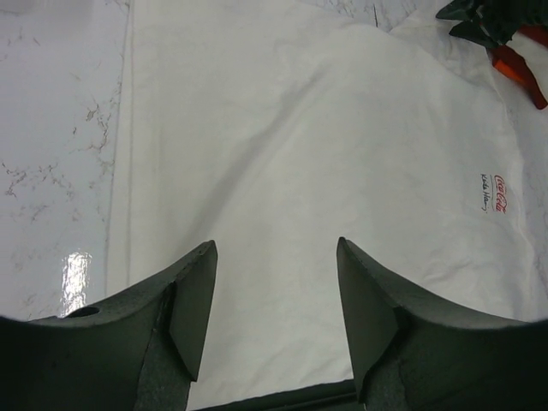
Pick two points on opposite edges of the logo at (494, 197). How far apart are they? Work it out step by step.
Actual size ≈ 6.0 cm
Edge pixels: (494, 175), (494, 211)
Size in the image = 211 − 175 = 36 px
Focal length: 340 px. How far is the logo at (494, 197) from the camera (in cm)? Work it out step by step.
Distance = focal length × actual size / size in the image = 340 × 6.0 / 36 = 56.7 cm
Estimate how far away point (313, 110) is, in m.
0.430
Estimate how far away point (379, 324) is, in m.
0.087
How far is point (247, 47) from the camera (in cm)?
40.7
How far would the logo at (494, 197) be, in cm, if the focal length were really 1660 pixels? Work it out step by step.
Distance = focal length × actual size / size in the image = 1660 × 6.0 / 36 = 276.7 cm
